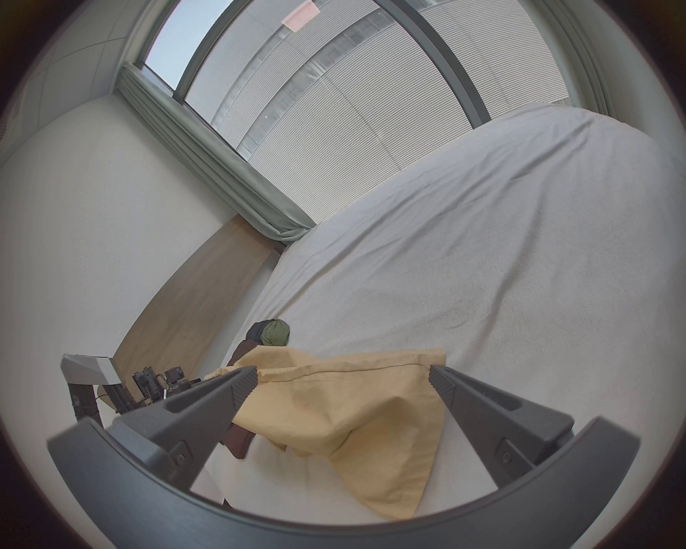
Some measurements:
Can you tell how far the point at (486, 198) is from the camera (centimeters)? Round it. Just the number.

35

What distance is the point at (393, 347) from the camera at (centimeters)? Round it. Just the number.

29

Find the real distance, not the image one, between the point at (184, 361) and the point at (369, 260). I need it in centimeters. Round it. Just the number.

98

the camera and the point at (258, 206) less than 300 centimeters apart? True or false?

true

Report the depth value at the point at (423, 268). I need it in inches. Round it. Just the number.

14

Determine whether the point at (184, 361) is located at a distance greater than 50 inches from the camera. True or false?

false

